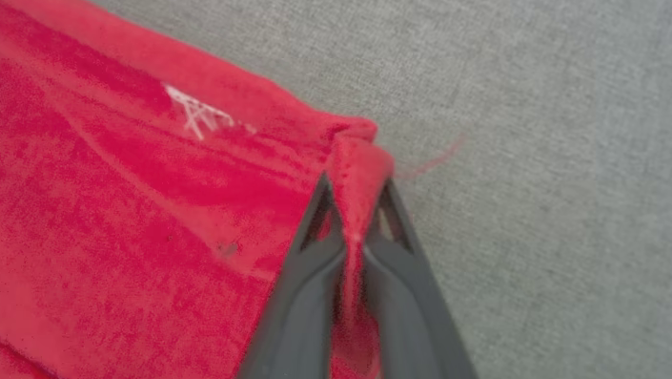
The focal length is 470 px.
Prompt: What depth does the camera see the surface at (x=97, y=324) at (mm)? Number only.
Response: 157

Prompt: From where this photo was taken, how far away is the surface at (x=299, y=84) (mm)? Number only.
Response: 174

Prompt: Guess how far the surface at (x=287, y=23) is from the lens. [mm] Number only.
Response: 179

Prompt: what depth is the surface at (x=563, y=318) at
[mm] Number only.
Response: 157

Prompt: I'd like to know the distance between the surface at (x=254, y=137) and the surface at (x=563, y=318). [mm] Number only.
Response: 121

Prompt: Next, the distance between the surface at (x=97, y=324) and the surface at (x=647, y=372). [mm] Number only.
Response: 183

